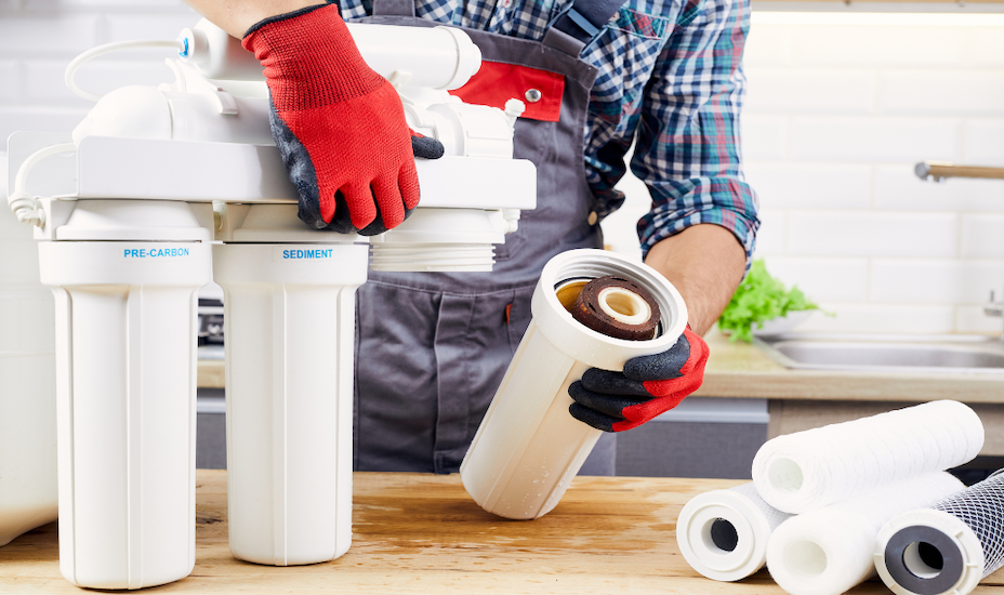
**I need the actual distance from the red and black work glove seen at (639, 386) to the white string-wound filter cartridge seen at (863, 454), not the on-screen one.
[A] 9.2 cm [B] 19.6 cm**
B

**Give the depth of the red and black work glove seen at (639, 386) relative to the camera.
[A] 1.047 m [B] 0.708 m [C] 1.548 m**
A

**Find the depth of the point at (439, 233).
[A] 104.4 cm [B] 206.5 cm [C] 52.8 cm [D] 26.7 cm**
A

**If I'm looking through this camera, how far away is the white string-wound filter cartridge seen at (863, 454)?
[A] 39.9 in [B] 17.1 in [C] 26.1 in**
A

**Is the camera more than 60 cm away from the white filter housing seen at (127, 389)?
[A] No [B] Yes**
B

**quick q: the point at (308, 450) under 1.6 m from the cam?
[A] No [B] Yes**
B

